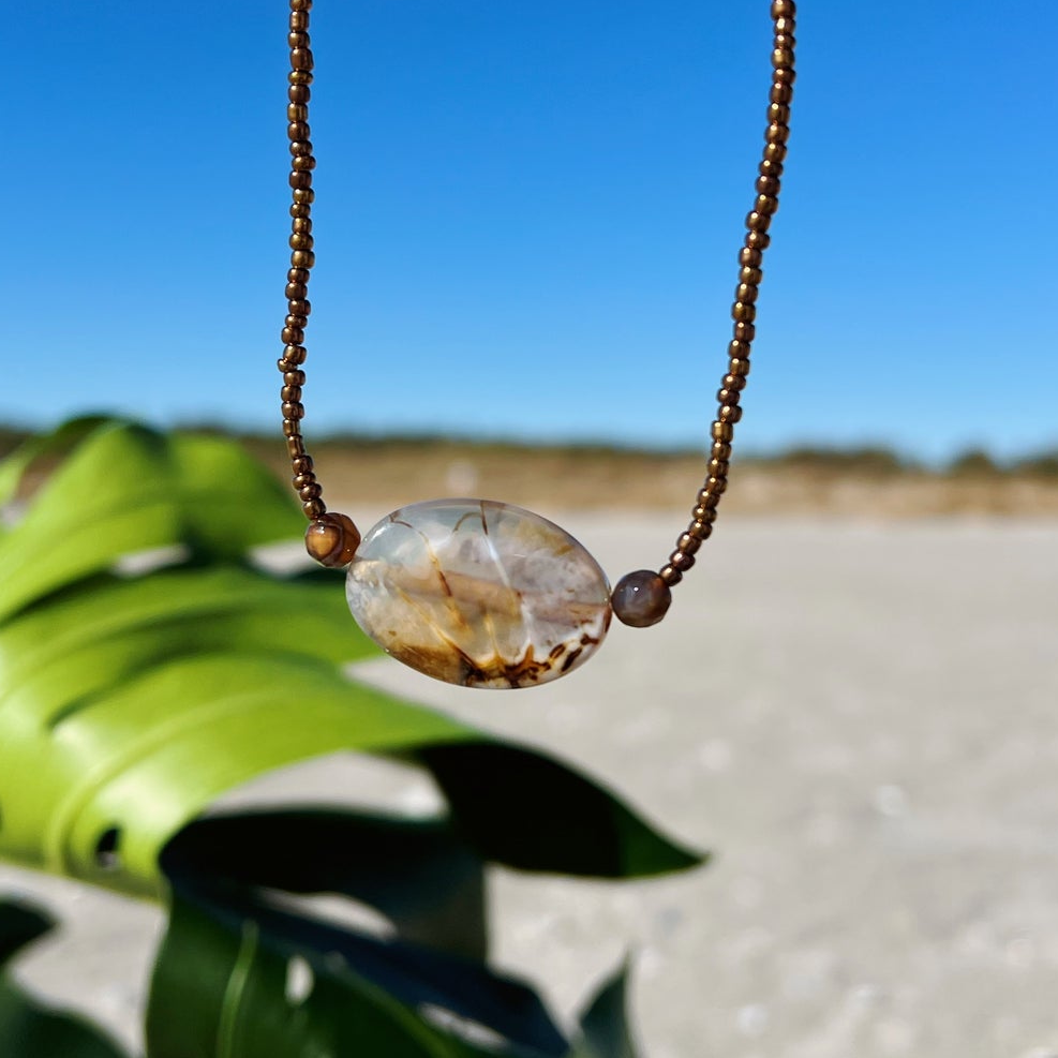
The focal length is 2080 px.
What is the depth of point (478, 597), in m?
0.234
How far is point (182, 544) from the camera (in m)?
0.293
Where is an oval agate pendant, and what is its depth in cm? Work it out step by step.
Position in the image: (477, 594)
Opposite edges: (347, 569), (608, 619)
Apparent size = sqrt((608 - 347)^2 + (619 - 569)^2) = 266 px
Actual size ≈ 3.0 cm
Depth = focal length * actual size / apparent size = 2080 * 3.0 / 266 = 23.5 cm
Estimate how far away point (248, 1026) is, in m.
0.233
